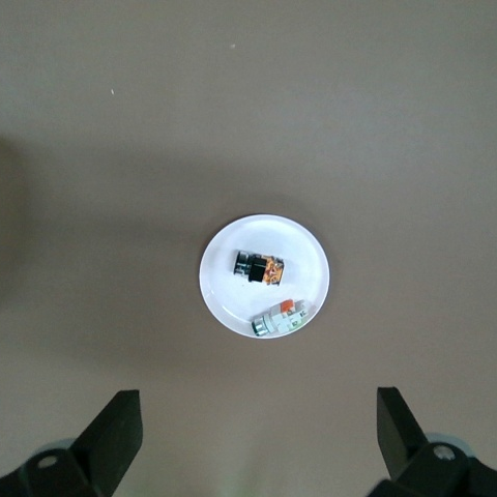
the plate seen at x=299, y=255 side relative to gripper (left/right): right
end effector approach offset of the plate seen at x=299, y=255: 42cm
